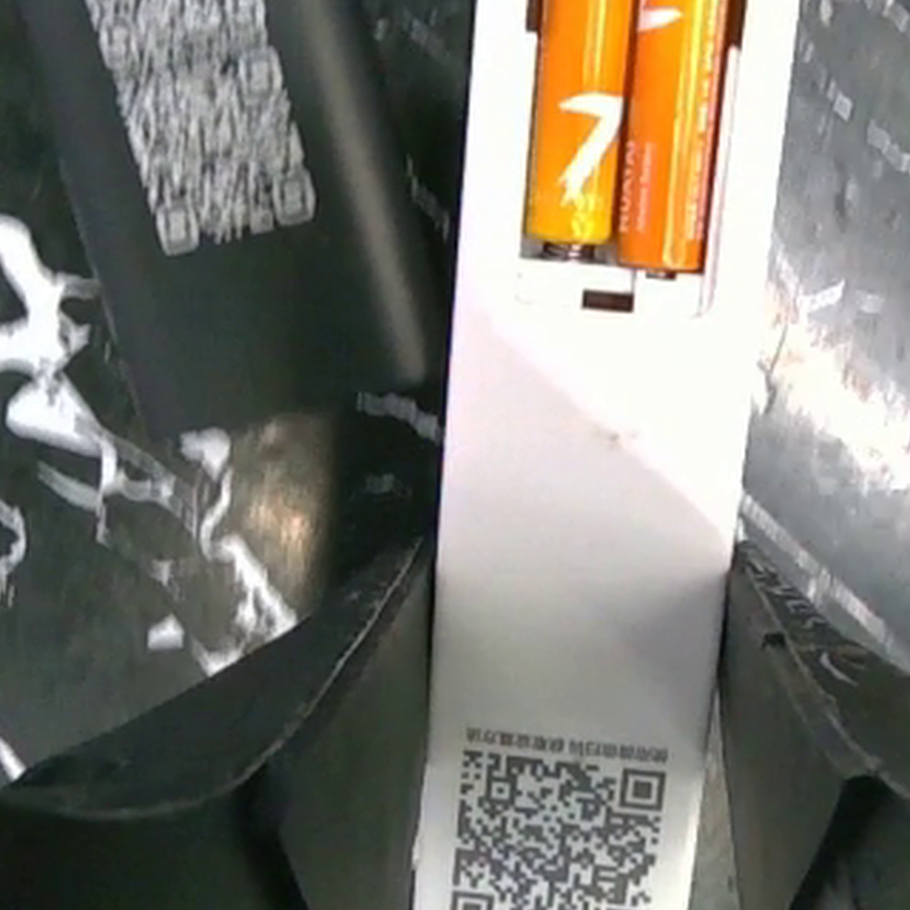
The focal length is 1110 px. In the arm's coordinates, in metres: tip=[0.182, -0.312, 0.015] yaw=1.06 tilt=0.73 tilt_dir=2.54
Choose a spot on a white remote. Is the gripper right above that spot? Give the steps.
White remote: at (598, 445)
Where the gripper would land: (572, 569)
Error right in the picture: about 0.001 m
Error up in the picture: about 0.020 m
Picture right, in the arm's axes = (cos(yaw), sin(yaw)) = (cos(1.06), sin(1.06)) = (0.489, 0.872)
Picture up, in the arm's axes = (-sin(yaw), cos(yaw)) = (-0.872, 0.489)
Move = error right * picture right + error up * picture up = 0.001 * (0.489, 0.872) + 0.020 * (-0.872, 0.489) = (-0.017, 0.011) m
Target = tip + move = (0.182, -0.312) + (-0.017, 0.011) = (0.165, -0.301) m
Length of the move = sqrt((-0.017)^2 + 0.011^2) = 0.02025 m
Lined up (within 0.02 m)? 0.02025 >= 0.02, so no
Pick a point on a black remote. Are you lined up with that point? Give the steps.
Black remote: at (200, 75)
Where the gripper would land: (572, 569)
Error right in the picture: about -0.045 m
Error up in the picture: about 0.061 m
Picture right, in the arm's axes = (cos(yaw), sin(yaw)) = (cos(1.06), sin(1.06)) = (0.489, 0.872)
Picture up, in the arm's axes = (-sin(yaw), cos(yaw)) = (-0.872, 0.489)
Move = error right * picture right + error up * picture up = -0.045 * (0.489, 0.872) + 0.061 * (-0.872, 0.489) = (-0.075, -0.009) m
Target = tip + move = (0.182, -0.312) + (-0.075, -0.009) = (0.107, -0.321) m
Length of the move = sqrt((-0.075)^2 + (-0.009)^2) = 0.076 m
Lined up (within 0.02 m)? 0.076 >= 0.02, so no
